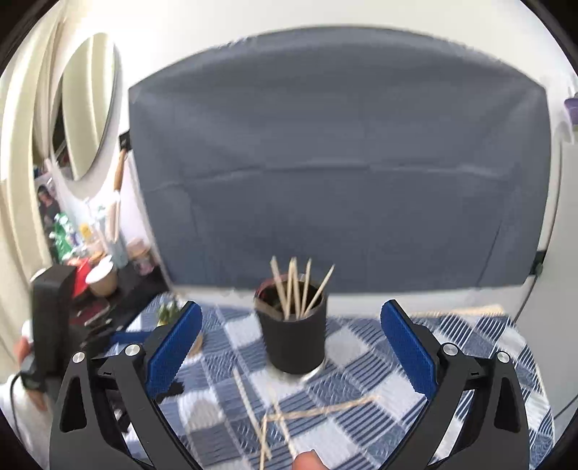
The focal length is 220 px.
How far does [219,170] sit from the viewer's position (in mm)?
444

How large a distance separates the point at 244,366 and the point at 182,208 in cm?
39.0

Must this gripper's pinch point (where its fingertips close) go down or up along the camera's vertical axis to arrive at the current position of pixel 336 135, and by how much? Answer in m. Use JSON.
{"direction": "up", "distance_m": 0.232}

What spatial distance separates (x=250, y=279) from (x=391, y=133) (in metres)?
0.465

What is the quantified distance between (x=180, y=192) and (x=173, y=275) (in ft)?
0.895

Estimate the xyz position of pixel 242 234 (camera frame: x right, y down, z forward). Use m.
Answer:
(-0.104, -0.017, 0.500)

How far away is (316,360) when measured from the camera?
33.1 cm

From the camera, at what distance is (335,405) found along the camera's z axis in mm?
279

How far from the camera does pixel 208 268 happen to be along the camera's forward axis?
0.569m

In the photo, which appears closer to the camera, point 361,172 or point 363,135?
point 363,135

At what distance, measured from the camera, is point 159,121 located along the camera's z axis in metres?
0.416

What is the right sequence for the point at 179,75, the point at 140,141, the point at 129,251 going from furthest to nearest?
the point at 129,251 → the point at 140,141 → the point at 179,75

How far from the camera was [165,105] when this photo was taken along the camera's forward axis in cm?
39.6

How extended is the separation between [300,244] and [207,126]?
32.9cm

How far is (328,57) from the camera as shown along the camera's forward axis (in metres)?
0.305

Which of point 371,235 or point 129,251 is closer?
point 371,235

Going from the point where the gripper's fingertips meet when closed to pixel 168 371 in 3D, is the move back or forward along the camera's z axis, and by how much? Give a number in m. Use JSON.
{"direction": "back", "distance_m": 0.061}

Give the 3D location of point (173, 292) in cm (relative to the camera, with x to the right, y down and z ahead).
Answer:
(-37.6, 16.7, 64.8)

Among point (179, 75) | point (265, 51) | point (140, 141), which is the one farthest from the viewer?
point (140, 141)

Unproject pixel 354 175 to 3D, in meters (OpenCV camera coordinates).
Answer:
(0.125, -0.126, 0.396)

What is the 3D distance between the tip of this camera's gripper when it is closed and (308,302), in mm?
227

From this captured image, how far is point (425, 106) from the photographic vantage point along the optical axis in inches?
12.04

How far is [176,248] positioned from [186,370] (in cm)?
33.6

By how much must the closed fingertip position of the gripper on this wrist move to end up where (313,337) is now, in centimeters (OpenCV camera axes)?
(3.5, 10.2, 16.9)

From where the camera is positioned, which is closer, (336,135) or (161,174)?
(336,135)

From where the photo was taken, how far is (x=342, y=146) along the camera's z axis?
0.379 meters

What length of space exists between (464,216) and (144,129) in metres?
0.796
